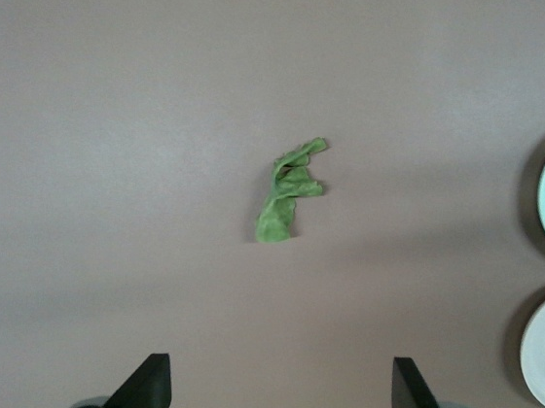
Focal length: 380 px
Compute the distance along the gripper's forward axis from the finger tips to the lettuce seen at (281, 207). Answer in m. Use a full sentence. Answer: Projected onto the approach axis, the distance from the fingertips to the lettuce seen at (281, 207) comes to 0.288 m.
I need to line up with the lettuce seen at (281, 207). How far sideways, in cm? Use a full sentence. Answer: Compared with the fingertips, the lettuce seen at (281, 207) sits off to the side by 1.8 cm to the left.
